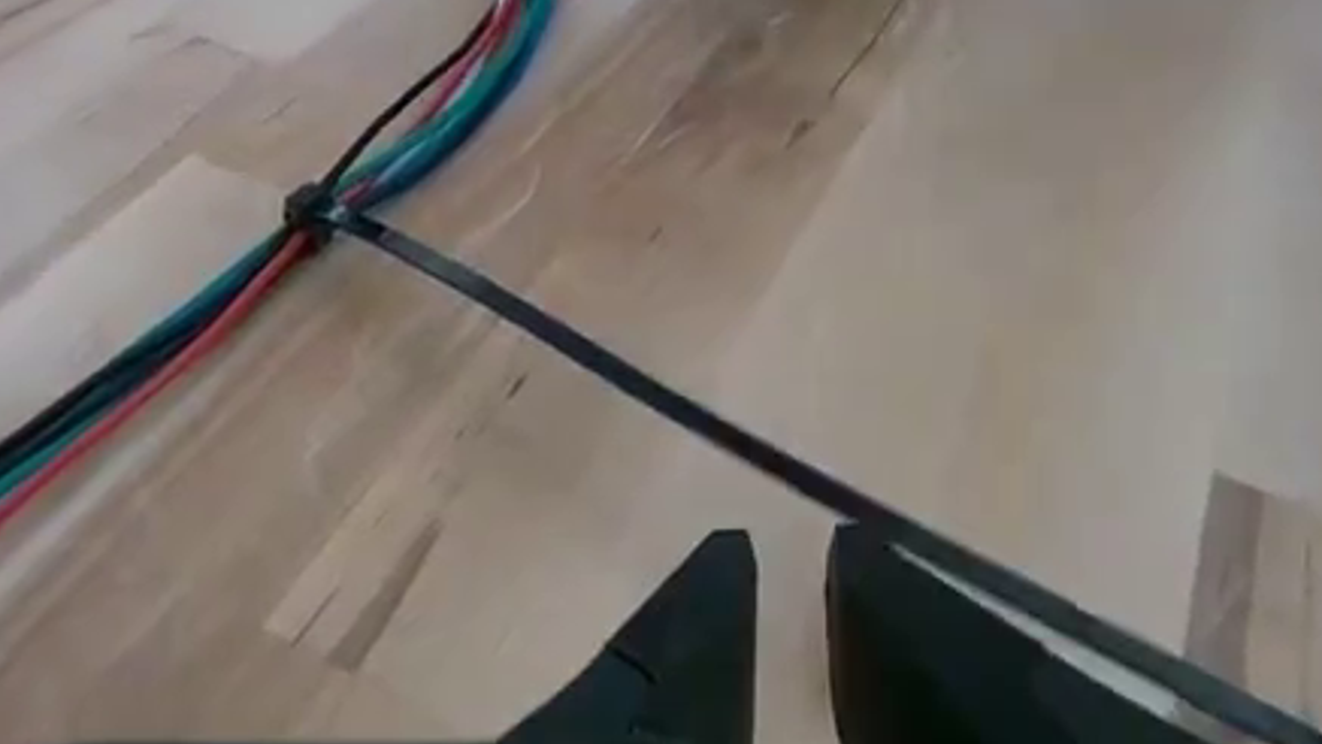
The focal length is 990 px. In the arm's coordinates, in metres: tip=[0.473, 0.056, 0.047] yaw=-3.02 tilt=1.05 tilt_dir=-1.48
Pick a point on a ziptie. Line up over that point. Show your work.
Ziptie: pixel (627, 385)
Spot straight below the gripper: (742, 732)
Offset right in the image ≈ -0.020 m
Offset up in the image ≈ 0.065 m
Image right, in the arm's axes = (cos(yaw), sin(yaw)) = (cos(-3.02), sin(-3.02)) = (-0.993, -0.121)
Image up, in the arm's axes = (-sin(yaw), cos(yaw)) = (0.121, -0.993)
Move = offset right × image right + offset up × image up = -0.020 × (-0.993, -0.121) + 0.065 × (0.121, -0.993) = (0.028, -0.062) m
Target = tip + move = (0.473, 0.056) + (0.028, -0.062) = (0.501, -0.006) m
Distance to move = √(0.028² + (-0.062)²) = 0.068 m
Lined up to begin with (within 0.02 m)? 0.068 ≥ 0.02, so no
